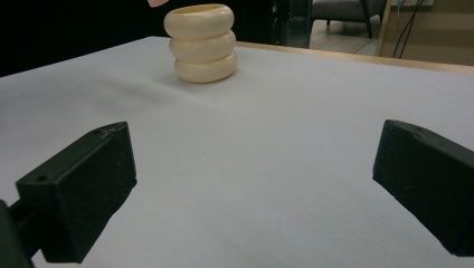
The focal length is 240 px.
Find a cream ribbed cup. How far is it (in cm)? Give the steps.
Location: (202, 44)
Edges: (169, 46), (235, 42)
Span in the image = √((235 − 169)² + (46 − 42)²) = 66 px
True span ≈ 9.7 cm
Depth = focal length × true span / span in the image = 240 × 9.7 / 66 = 35.3 cm
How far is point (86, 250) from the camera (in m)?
0.063
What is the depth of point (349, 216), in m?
0.160
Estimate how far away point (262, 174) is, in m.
0.200
